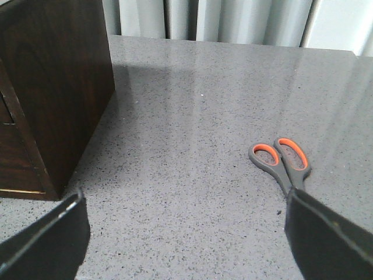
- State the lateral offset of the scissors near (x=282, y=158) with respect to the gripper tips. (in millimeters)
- 131 mm to the right.
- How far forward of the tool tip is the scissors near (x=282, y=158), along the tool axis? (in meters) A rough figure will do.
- 0.25 m.
